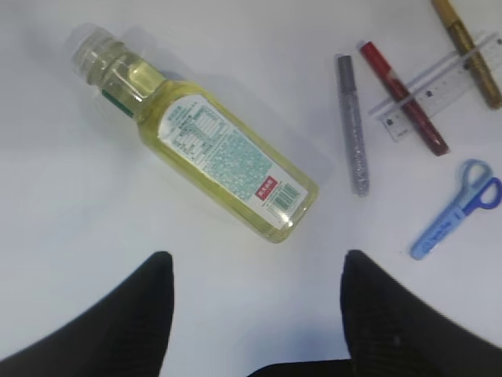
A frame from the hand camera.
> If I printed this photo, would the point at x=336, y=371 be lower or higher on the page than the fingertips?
lower
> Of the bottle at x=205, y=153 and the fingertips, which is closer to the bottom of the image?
the fingertips
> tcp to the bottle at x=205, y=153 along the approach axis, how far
16.0 cm
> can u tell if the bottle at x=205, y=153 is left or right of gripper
left
